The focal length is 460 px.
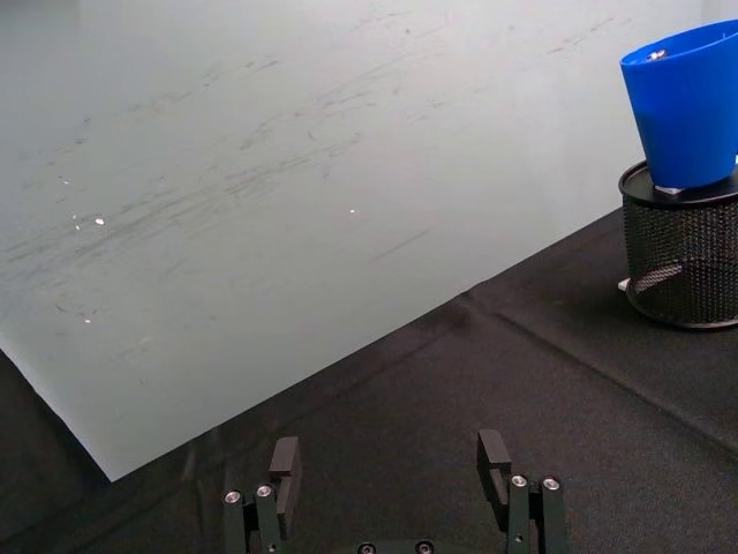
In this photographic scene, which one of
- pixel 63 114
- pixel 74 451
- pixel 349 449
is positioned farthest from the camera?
pixel 74 451

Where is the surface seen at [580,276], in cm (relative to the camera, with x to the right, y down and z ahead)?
(19.1, 0.6, 41.2)

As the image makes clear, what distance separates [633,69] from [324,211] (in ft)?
1.618

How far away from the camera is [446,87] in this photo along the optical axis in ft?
2.317

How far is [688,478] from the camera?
0.228 metres

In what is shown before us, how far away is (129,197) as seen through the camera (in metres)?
0.603

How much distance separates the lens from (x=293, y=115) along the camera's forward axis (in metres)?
0.642

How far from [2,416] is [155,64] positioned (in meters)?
0.469

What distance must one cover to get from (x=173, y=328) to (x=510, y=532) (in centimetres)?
63.5

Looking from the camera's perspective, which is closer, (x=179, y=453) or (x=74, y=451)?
(x=179, y=453)

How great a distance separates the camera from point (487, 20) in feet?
2.292

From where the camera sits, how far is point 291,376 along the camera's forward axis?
76.3 cm

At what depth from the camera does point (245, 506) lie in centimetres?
14.5

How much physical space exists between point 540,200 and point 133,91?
0.671 meters

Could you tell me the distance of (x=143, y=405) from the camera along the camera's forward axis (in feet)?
2.264

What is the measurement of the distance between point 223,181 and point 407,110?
296mm

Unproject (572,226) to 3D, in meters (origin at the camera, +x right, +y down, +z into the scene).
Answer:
(0.389, -0.083, 0.875)

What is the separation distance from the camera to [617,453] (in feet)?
0.832

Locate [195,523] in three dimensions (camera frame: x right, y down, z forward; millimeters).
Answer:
(-127, 183, 325)

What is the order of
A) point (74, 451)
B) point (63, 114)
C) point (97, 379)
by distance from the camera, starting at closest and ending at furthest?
point (63, 114) < point (74, 451) < point (97, 379)

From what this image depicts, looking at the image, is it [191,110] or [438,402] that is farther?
[191,110]

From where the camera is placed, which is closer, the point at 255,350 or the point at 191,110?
the point at 191,110

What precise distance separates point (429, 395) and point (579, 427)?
0.368ft
